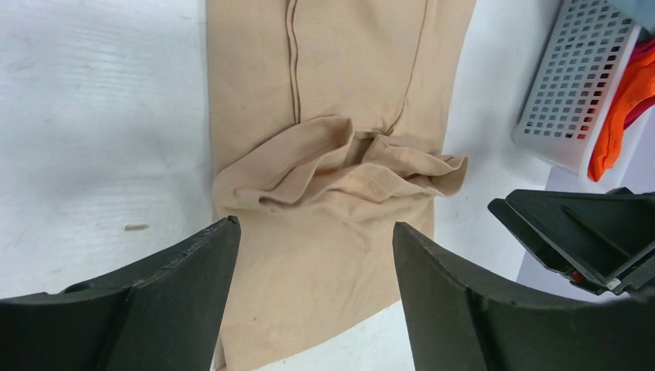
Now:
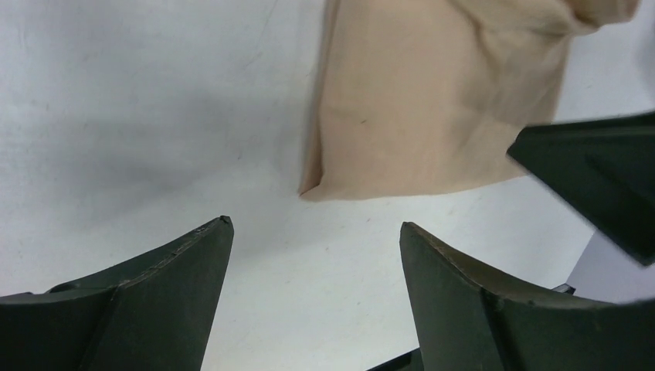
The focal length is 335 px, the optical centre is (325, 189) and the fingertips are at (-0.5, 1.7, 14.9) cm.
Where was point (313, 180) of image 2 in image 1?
[219, 366]
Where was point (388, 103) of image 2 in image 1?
[274, 297]
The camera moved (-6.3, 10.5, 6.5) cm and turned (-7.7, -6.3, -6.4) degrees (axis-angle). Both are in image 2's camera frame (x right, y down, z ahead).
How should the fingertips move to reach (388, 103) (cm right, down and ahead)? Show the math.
Same point in image 1: (274, 297)
Lens distortion: small
Corrected for the turn = (274, 297) rotated by (7.7, 6.3, 6.4) degrees = (303, 244)
Parallax in y = 244 - 103 = 141 px
Pixels from centre = 244 - 189 = 55 px
Depth = (focal length * move down - pixels from centre * move ahead) / parallax = (335 * 10.5 - 55 * 6.5) / 141 = (3517.5 - 357.5) / 141 = 3160 / 141 = 22.4 cm
Right of the camera = (x - centre x) * depth / focal length = (388 - 325) * 22.4 / 335 = 4.2 cm
Down from the camera = (y - centre y) * depth / focal length = (103 - 189) * 22.4 / 335 = -5.8 cm
From the fingertips = (right, down, depth) - fingertips = (4.2, -5.8, 22.4) - (-0.5, 1.7, 14.9) = (4.7, -7.5, 7.5) cm
Would the fingertips close on that exact spot? no
